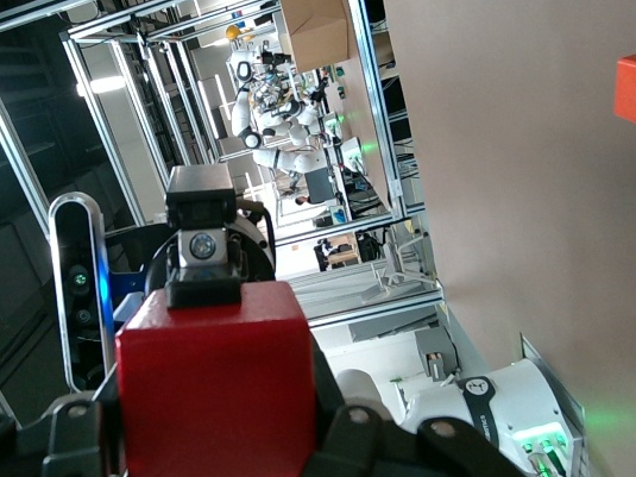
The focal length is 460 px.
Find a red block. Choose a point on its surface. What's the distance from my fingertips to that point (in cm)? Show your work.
Where the fingertips would meet: at (229, 370), depth ≈ 16.4 cm
Red block: at (215, 378), depth ≈ 11.9 cm
Ahead = object depth - fingertip depth = 11.9 - 16.4 = -4.5 cm
Right of the fingertips ≈ -0.1 cm
Down from the fingertips ≈ -1.4 cm
Total distance = sqrt(ahead^2 + right^2 + down^2) = sqrt((-4.5)^2 + (-0.1)^2 + (-1.4)^2) = 4.7 cm
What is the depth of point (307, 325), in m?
0.123
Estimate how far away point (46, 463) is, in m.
0.091
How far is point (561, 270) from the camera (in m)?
0.659
